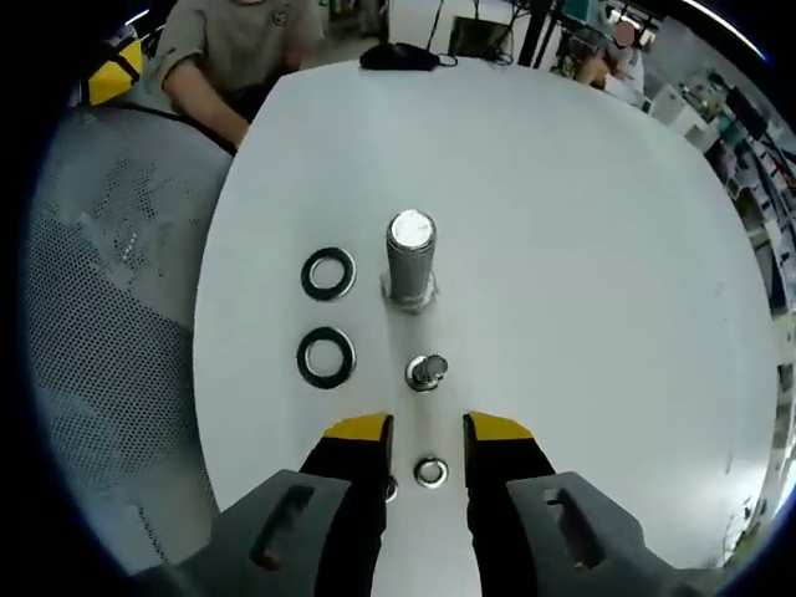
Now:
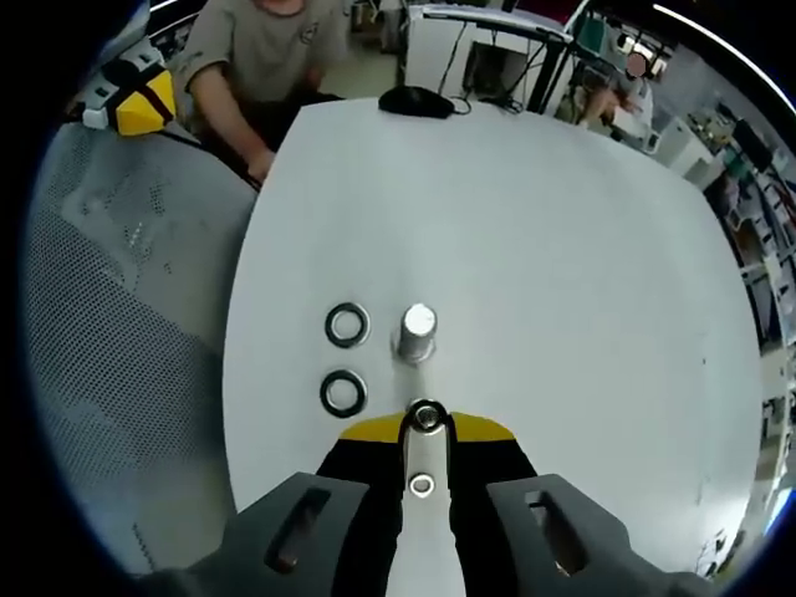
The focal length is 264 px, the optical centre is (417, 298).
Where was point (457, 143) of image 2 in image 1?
[445, 91]
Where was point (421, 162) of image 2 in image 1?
[407, 107]
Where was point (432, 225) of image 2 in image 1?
[423, 162]
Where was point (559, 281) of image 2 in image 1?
[571, 219]
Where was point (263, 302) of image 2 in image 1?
[234, 261]
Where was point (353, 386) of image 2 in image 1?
[338, 346]
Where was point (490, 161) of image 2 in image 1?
[482, 105]
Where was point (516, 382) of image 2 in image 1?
[538, 331]
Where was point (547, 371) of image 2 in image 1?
[572, 317]
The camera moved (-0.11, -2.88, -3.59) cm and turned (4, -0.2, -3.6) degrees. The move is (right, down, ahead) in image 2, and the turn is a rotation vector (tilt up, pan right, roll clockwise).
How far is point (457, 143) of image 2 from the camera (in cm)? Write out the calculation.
Match in image 1: (445, 91)
Lens distortion: too large to triangulate
Depth ≈ 29.7 cm
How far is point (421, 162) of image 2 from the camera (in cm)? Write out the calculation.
Match in image 1: (407, 107)
Lens distortion: too large to triangulate
Depth ≈ 27.5 cm
